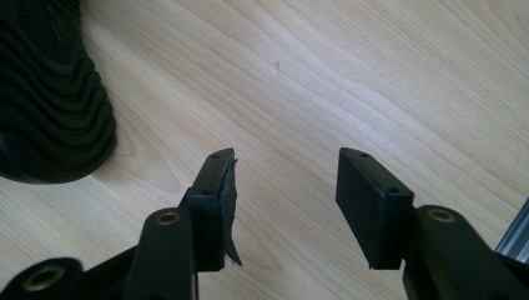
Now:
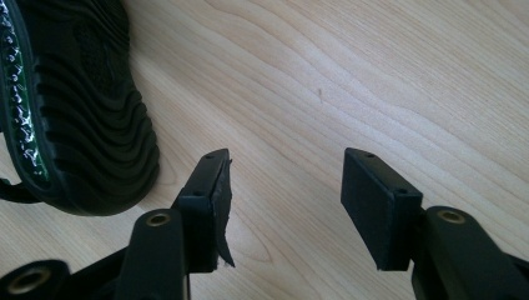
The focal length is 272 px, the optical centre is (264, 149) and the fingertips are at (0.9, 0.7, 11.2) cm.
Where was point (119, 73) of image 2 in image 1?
[66, 37]
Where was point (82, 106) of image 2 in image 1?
[22, 68]
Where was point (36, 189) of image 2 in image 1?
out of view
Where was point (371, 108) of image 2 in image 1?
[326, 81]
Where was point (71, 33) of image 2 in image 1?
out of view
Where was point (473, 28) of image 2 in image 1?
[422, 7]
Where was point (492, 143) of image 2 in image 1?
[435, 116]
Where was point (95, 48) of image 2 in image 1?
[36, 7]
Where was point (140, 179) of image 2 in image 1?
[93, 148]
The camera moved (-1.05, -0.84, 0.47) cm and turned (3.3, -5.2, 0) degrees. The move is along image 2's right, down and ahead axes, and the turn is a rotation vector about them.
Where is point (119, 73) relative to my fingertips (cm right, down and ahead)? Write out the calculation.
In image 1: (66, 37)
Lens distortion: small
With the camera's turn undone = (66, 37) rotated by (-3.3, 5.2, 0) degrees = (105, 61)
Parallax in x = 105 - 119 = -14 px
Pixels from centre = 105 - 264 = -159 px
Depth = (focal length * move right - pixels from centre * move ahead) / parallax = (272 * (-1.05) - (-159) * 0.47) / (-14) = (-285.6 - (-74.73)) / (-14) = -210.87 / (-14) = 15.1 cm
Right of the camera = (x - centre x) * depth / focal length = (119 - 264) * 15.1 / 272 = -8.0 cm
Down from the camera = (y - centre y) * depth / focal length = (73 - 149) * 15.1 / 272 = -4.2 cm
Offset = (right, down, depth) - fingertips = (-8.0, -4.2, 15.1) - (0.9, 0.7, 11.2) = (-8.9, -4.9, 3.9) cm
If I closed now, would that point be between the fingertips? no
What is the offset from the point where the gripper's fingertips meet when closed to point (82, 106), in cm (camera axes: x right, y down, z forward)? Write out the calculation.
In image 1: (22, 68)
Lens distortion: small
With the camera's turn undone = (22, 68) rotated by (-3.3, 5.2, 0) degrees = (66, 90)
Parallax in x = 66 - 82 = -16 px
Pixels from centre = 66 - 264 = -198 px
Depth = (focal length * move right - pixels from centre * move ahead) / parallax = (272 * (-1.05) - (-198) * 0.47) / (-16) = (-285.6 - (-93.06)) / (-16) = -192.54 / (-16) = 12.0 cm
Right of the camera = (x - centre x) * depth / focal length = (82 - 264) * 12.0 / 272 = -8.0 cm
Down from the camera = (y - centre y) * depth / focal length = (106 - 149) * 12.0 / 272 = -1.9 cm
Offset = (right, down, depth) - fingertips = (-8.0, -1.9, 12.0) - (0.9, 0.7, 11.2) = (-8.9, -2.6, 0.8) cm
If I closed now, would that point be between the fingertips? no
